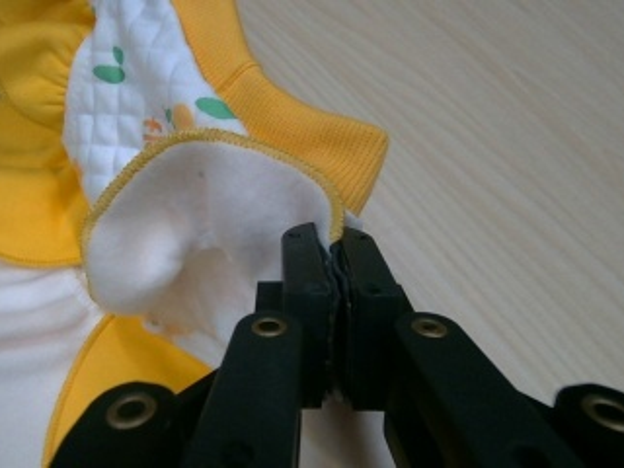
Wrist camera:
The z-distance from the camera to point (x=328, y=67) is 25.9 cm.
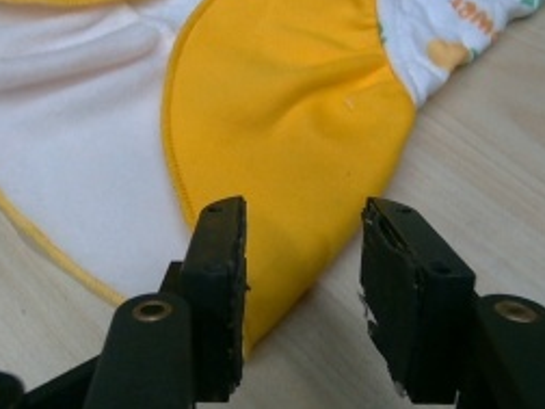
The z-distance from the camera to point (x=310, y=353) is 12.2 cm.
